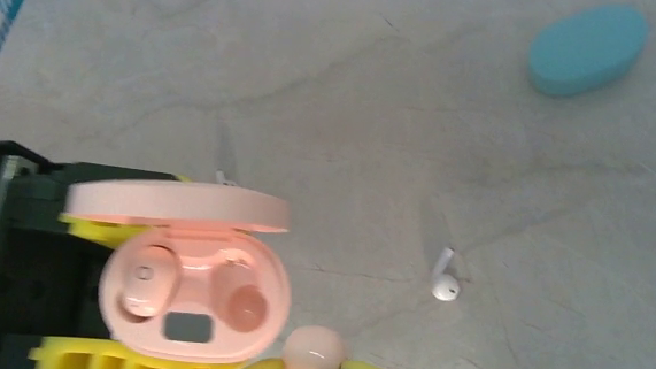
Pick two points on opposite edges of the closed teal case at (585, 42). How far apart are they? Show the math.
Real size: about 4.4 cm
Opposite edges: (576, 14), (600, 86)
Size in the image = sqrt((600 - 576)^2 + (86 - 14)^2) = 76 px
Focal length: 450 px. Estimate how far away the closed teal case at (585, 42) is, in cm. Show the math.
Distance = focal length * real size / size in the image = 450 * 4.4 / 76 = 26.1 cm
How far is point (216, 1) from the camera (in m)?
0.43
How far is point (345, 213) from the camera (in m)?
0.32
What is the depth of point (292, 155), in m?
0.35
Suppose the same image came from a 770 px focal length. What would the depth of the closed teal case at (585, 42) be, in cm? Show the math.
Distance = focal length * real size / size in the image = 770 * 4.4 / 76 = 44.6 cm
